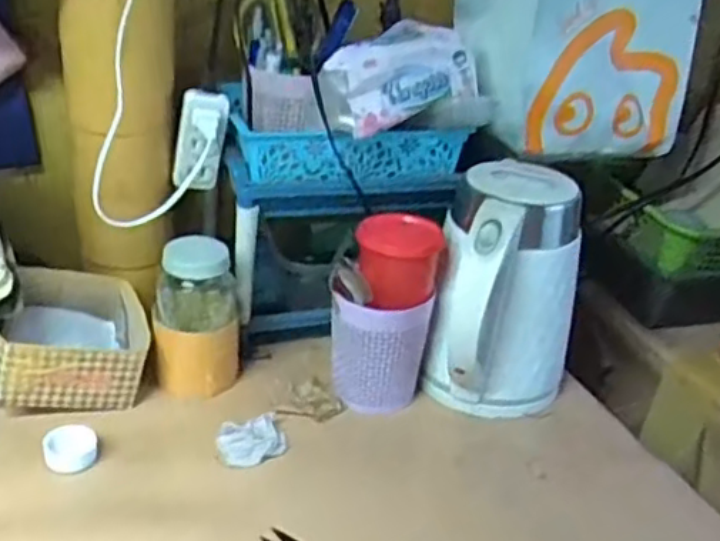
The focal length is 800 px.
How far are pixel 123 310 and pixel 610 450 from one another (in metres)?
0.497

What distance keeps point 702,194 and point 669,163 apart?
9.1 cm

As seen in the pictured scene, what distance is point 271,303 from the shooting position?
2.967 ft

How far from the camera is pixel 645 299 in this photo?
1008 mm

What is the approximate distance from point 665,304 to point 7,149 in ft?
2.514

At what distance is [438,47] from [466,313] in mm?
269

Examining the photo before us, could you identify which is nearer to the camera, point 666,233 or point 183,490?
point 183,490

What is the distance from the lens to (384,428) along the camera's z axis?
2.515 feet

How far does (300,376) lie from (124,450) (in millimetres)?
190

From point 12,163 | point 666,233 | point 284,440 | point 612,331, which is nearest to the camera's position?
point 284,440

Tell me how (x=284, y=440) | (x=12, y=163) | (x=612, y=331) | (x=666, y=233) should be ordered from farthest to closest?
(x=612, y=331), (x=666, y=233), (x=12, y=163), (x=284, y=440)

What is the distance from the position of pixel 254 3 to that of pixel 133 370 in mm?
369

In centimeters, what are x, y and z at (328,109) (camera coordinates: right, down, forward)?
(-3.0, -15.1, 76.0)

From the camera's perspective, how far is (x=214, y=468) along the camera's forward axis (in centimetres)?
69.9

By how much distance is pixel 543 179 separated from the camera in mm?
770

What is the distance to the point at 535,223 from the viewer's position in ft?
2.397

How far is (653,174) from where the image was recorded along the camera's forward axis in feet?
3.656

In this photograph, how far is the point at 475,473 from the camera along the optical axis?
733 mm

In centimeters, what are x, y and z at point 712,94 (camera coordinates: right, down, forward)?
(46.3, -23.0, 108.2)

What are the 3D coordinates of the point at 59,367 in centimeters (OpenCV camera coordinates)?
(-26.1, 8.4, 68.8)

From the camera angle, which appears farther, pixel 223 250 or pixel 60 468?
pixel 223 250

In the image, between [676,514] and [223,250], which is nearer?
[676,514]

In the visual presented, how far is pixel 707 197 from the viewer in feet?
3.362
